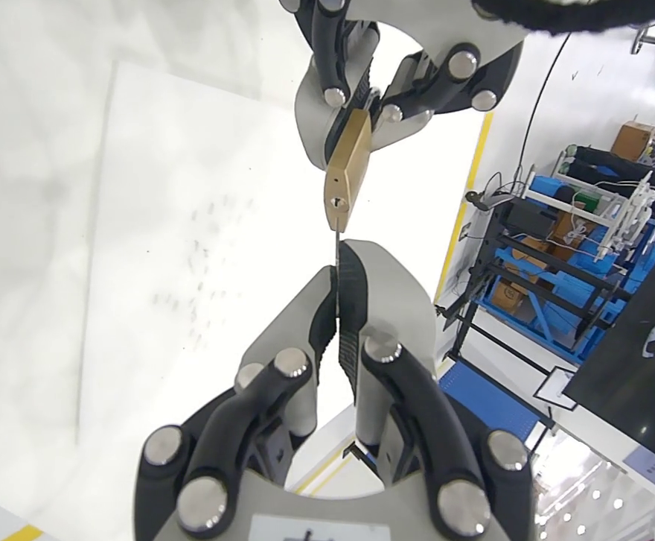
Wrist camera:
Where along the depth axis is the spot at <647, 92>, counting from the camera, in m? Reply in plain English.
Relative to the camera, the spot at <647, 92> sits at a depth of 4.526 meters.
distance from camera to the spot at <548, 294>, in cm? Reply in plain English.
Measured from the camera, the spot at <548, 294> is 239.2 centimeters away.
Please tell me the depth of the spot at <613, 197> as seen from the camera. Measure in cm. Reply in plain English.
Looking through the camera, the spot at <613, 197> is about 315.2 centimeters away.
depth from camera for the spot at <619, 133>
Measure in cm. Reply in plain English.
From where the picture was taken, the spot at <619, 133> is about 502.8 centimeters away.
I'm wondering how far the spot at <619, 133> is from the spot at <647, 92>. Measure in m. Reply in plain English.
A string stretched from the spot at <647, 92> to the spot at <619, 133> would measure 0.640 meters.
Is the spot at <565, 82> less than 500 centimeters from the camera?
Yes.
